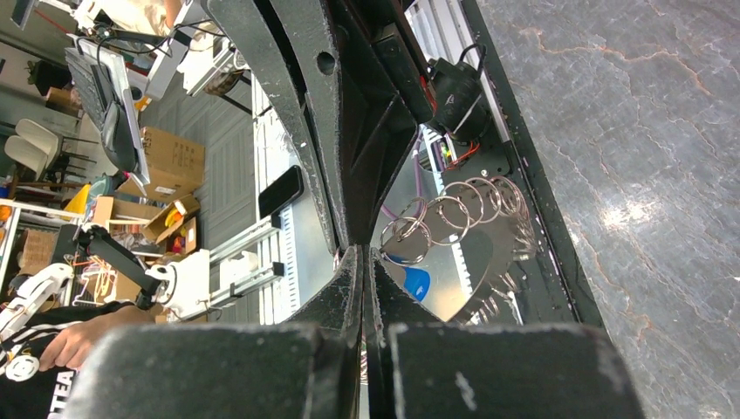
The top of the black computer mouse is thirty-seven centimetres above the work surface.
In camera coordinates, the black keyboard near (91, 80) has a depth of fifty-seven centimetres.
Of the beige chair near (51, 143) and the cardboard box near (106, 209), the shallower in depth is the cardboard box.
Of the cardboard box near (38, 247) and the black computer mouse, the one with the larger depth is the cardboard box.
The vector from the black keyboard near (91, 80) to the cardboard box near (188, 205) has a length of two hundred thirty-nine centimetres.
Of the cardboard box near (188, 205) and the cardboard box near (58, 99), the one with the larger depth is the cardboard box near (58, 99).
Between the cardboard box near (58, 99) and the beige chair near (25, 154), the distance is one hundred twelve centimetres.
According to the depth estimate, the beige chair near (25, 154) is four hundred four centimetres from the camera.
